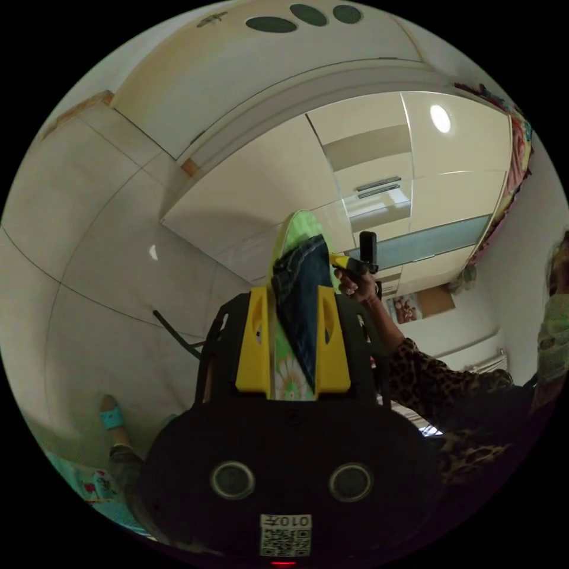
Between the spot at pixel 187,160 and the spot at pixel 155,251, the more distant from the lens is the spot at pixel 187,160.
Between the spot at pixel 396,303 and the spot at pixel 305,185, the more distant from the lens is the spot at pixel 396,303.
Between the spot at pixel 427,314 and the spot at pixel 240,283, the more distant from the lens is the spot at pixel 427,314.
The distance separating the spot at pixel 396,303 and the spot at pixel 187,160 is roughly 2.898 meters.
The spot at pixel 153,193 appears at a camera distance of 0.649 meters.
